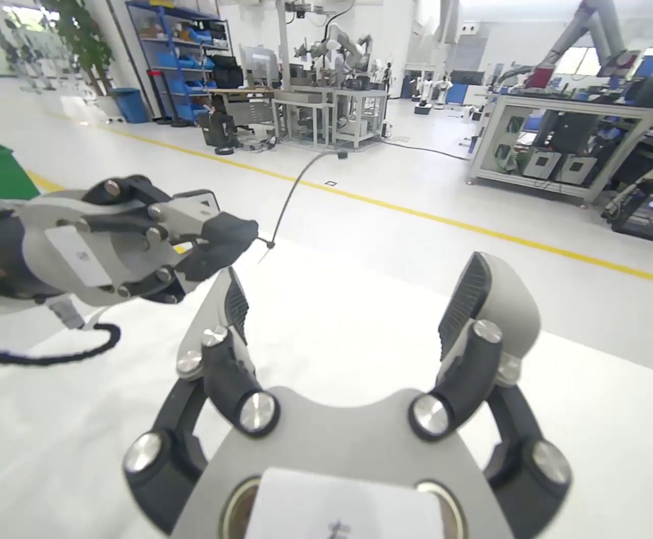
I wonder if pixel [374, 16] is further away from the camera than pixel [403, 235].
Yes.

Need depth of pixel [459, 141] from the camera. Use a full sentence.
The distance from the camera to pixel [459, 141] comes out to 4.49 m.

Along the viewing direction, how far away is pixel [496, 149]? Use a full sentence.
Measured from the camera, pixel [496, 149] is 2.60 m away.

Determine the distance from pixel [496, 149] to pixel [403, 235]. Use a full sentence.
The distance from pixel [496, 149] to pixel [403, 235] is 1.76 m.

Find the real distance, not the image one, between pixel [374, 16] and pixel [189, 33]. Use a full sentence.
A string stretched from pixel [374, 16] to pixel [189, 33] would measure 3.39 m.

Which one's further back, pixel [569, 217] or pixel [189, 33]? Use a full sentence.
Between pixel [569, 217] and pixel [189, 33], the object deeper in the scene is pixel [189, 33].

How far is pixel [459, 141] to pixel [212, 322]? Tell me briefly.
Straight-line distance, pixel [459, 141] to pixel [212, 322]: 5.43 m.

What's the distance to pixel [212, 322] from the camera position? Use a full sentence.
Pixel [212, 322] appears at a camera distance of 0.08 m.

